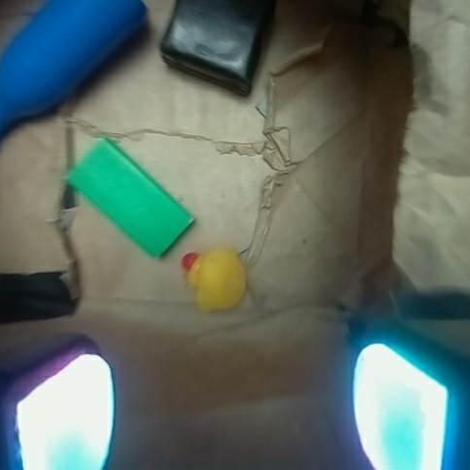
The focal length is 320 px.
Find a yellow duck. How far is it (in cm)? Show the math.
Location: (216, 278)
Edge pixels: (207, 254), (231, 309)
Size in the image = sqrt((231 - 207)^2 + (309 - 254)^2) = 60 px
True size ≈ 3.0 cm
Depth = focal length * true size / size in the image = 320 * 3.0 / 60 = 16.0 cm
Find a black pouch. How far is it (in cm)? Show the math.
Location: (216, 38)
Edge pixels: (169, 21), (260, 48)
Size in the image = sqrt((260 - 169)^2 + (48 - 21)^2) = 95 px
True size ≈ 4.4 cm
Depth = focal length * true size / size in the image = 320 * 4.4 / 95 = 14.8 cm
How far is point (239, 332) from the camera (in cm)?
17.9
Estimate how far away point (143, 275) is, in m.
0.182
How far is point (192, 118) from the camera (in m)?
0.171
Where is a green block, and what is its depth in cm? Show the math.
Location: (129, 197)
Edge pixels: (84, 157), (176, 241)
Size in the image = sqrt((176 - 84)^2 + (241 - 157)^2) = 125 px
True size ≈ 6.2 cm
Depth = focal length * true size / size in the image = 320 * 6.2 / 125 = 15.9 cm
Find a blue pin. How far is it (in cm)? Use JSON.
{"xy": [52, 64], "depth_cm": 13.9}
